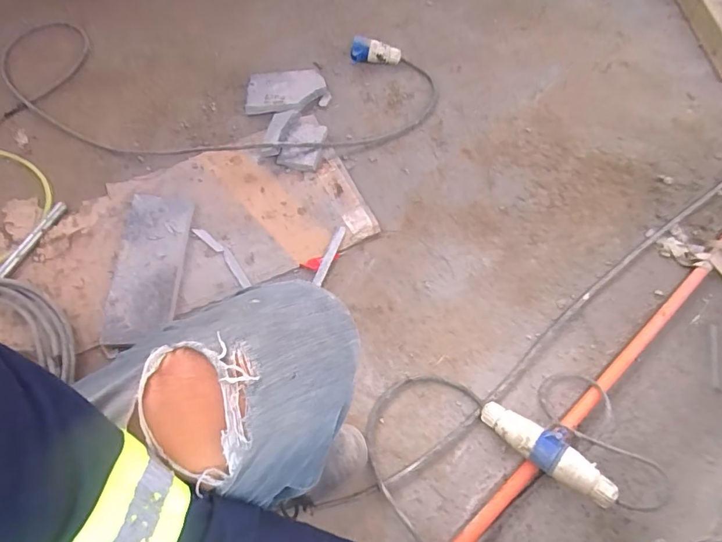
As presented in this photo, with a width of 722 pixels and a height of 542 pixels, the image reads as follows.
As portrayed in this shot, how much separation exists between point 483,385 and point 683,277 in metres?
0.442

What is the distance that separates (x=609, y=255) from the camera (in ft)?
2.848

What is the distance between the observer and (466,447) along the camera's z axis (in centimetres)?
70.3

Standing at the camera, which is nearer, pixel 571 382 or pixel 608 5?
pixel 571 382

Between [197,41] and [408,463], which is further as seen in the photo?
[197,41]

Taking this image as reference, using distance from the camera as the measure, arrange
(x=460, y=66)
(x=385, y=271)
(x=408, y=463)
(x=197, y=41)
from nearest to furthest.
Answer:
(x=408, y=463)
(x=385, y=271)
(x=460, y=66)
(x=197, y=41)

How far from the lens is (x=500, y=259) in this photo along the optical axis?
855mm

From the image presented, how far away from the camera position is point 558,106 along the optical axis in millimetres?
1048

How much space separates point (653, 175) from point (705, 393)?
18.04 inches

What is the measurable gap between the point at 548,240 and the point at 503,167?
18.6 centimetres

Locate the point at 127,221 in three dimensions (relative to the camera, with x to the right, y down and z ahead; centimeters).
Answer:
(-44.6, -9.4, 87.8)

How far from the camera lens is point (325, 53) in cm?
111.9

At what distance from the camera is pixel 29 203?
3.005 ft

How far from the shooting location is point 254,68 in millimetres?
1147

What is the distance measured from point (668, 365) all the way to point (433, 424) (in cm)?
41.2

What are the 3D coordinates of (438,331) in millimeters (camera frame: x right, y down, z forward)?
(133, 105, 794)

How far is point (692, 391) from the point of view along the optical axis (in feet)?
2.430

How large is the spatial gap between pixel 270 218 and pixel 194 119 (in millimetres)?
331

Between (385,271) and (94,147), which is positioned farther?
(94,147)

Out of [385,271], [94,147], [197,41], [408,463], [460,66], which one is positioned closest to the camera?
[408,463]

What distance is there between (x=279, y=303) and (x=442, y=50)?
1031 millimetres

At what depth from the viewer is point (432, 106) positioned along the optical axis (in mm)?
1033

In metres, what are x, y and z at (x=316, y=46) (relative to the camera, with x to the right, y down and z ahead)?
(-0.108, -0.545, 1.116)
